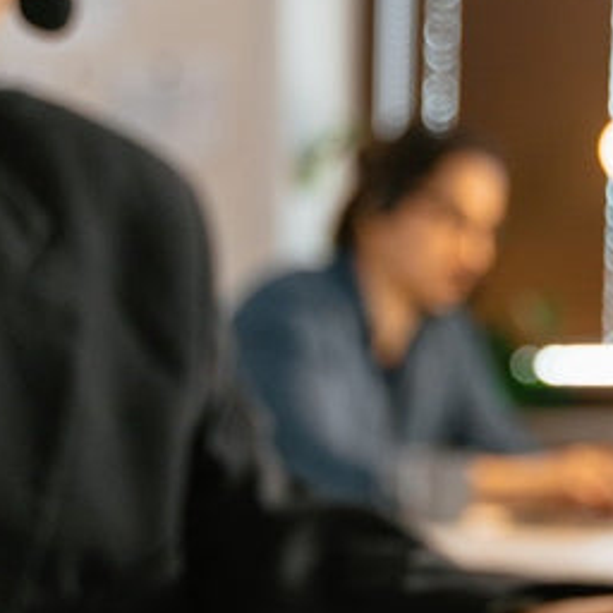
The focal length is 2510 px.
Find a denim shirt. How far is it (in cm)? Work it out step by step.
Pixel: (362, 393)
Endpoints: (233, 331), (535, 448)
Apparent span = sqrt((535 - 233)^2 + (448 - 331)^2) = 324 px
Real span ≈ 46.0 cm
Depth = focal length * real span / apparent span = 2510 * 46.0 / 324 = 356.4 cm
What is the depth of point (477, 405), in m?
3.890
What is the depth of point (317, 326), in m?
3.508
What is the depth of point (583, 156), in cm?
421.1
